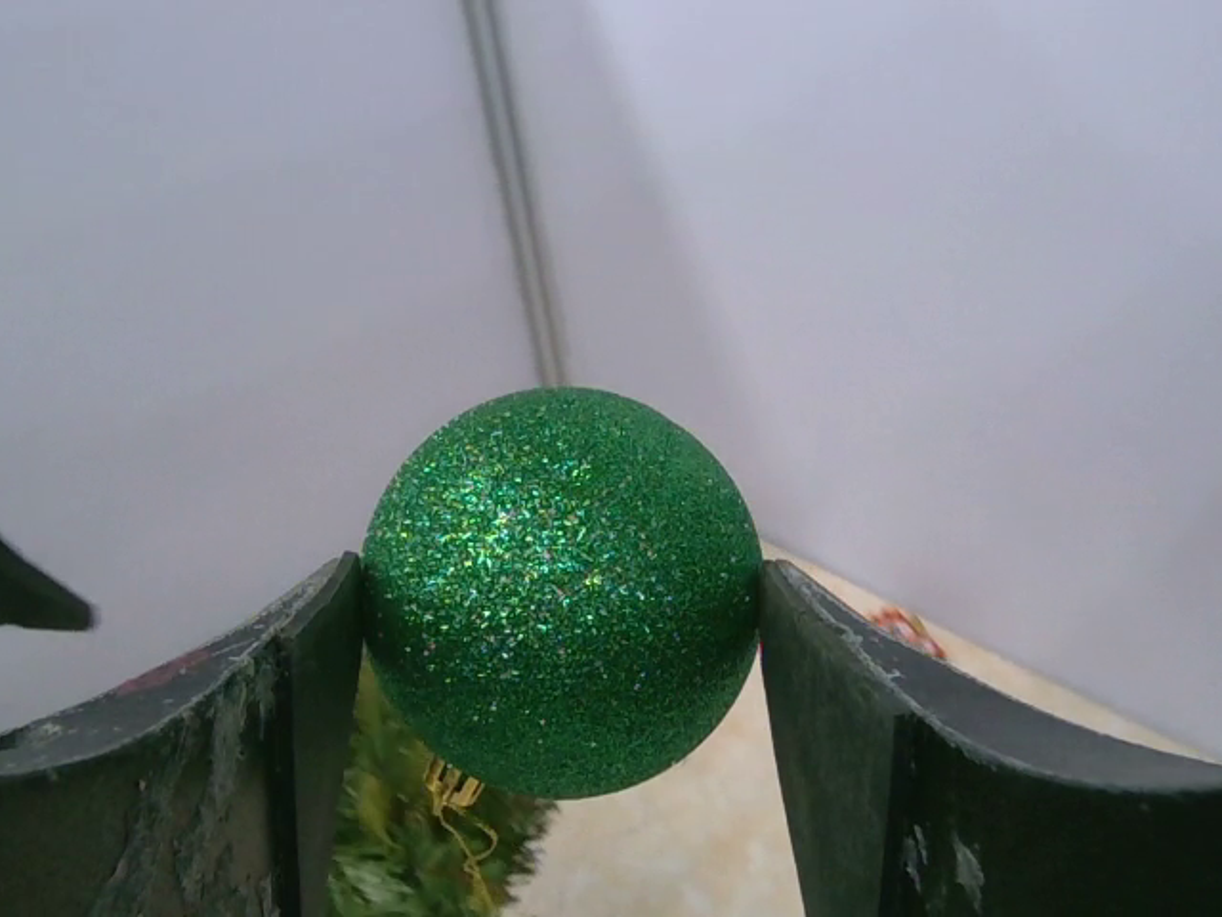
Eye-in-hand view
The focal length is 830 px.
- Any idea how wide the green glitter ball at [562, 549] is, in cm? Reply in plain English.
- The true width of the green glitter ball at [562, 549] is 6.4 cm.
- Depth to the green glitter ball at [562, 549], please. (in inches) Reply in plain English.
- The distance between the lens and the green glitter ball at [562, 549] is 5.0 in.
